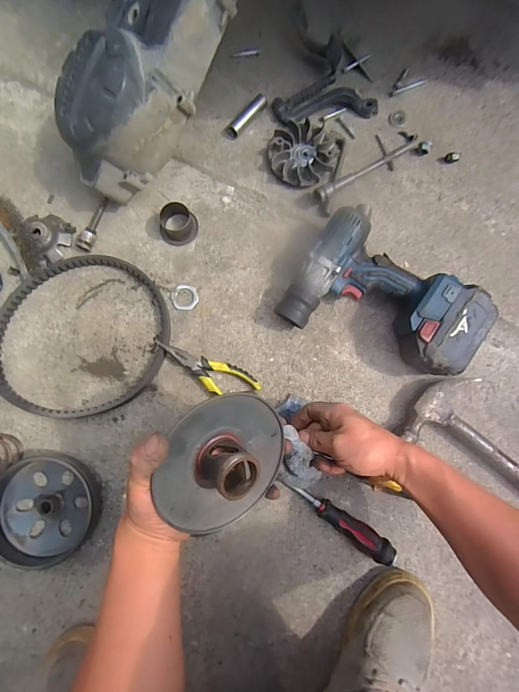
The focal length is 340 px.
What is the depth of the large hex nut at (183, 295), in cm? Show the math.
Opposite edges: (170, 297), (199, 297)
Real span across the line of sight ~ 4.3 cm
Span in the image = 199 - 170 = 29 px
Depth = focal length * real span / span in the image = 340 * 4.3 / 29 = 50.4 cm
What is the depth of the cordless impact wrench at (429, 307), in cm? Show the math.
Opposite edges: (307, 256), (475, 356)
Real span across the line of sight ~ 27.4 cm
Span in the image = sqrt((475 - 307)**2 + (356 - 256)**2) = 196 px
Depth = focal length * real span / span in the image = 340 * 27.4 / 196 = 47.5 cm
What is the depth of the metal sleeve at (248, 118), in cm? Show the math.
Opposite edges: (265, 97), (228, 135)
Real span across the line of sight ~ 8.7 cm
Span in the image = sqrt((265 - 228)**2 + (135 - 97)**2) = 53 px
Depth = focal length * real span / span in the image = 340 * 8.7 / 53 = 55.8 cm
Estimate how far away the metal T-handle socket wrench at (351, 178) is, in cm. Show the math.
Opposite edges: (315, 198), (418, 136)
Real span across the line of sight ~ 18.8 cm
Span in the image = sqrt((418 - 315)**2 + (198 - 136)**2) = 120 px
Depth = focal length * real span / span in the image = 340 * 18.8 / 120 = 53.3 cm
